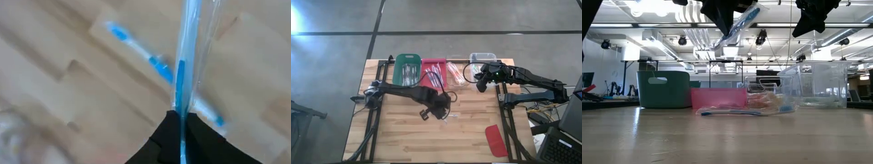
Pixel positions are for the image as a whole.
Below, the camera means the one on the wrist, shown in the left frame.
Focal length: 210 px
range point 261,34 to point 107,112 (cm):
21.5
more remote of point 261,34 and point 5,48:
point 5,48
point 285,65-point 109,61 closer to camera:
point 285,65
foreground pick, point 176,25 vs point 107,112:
point 176,25
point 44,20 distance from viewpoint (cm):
30.5
